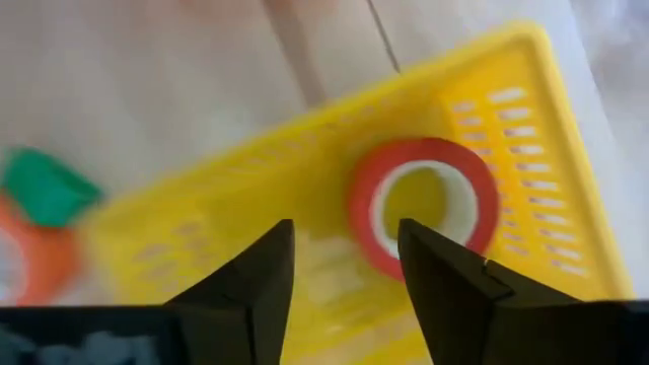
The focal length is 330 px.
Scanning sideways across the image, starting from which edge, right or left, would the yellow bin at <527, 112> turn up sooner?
Right
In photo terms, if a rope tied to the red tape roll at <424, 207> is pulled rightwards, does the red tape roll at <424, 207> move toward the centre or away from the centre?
Away from the centre
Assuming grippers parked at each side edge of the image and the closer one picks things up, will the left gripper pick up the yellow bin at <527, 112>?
No
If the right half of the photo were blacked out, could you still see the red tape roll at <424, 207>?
No
